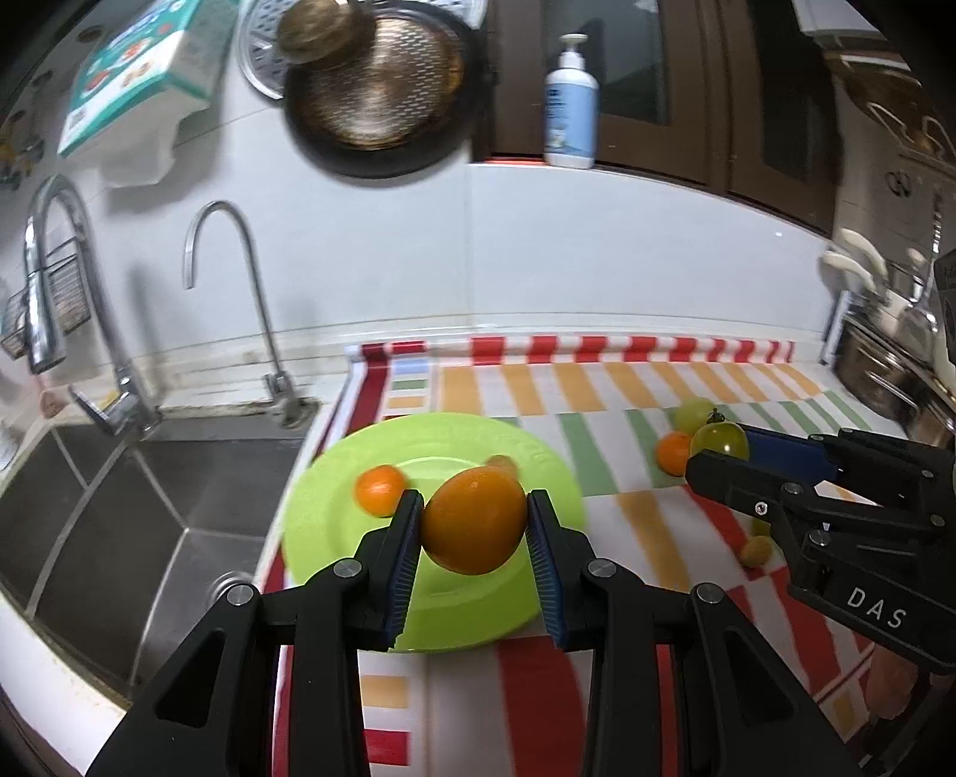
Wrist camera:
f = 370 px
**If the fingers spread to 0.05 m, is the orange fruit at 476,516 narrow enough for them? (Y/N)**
Y

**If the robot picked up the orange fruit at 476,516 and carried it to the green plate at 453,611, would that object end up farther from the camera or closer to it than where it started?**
farther

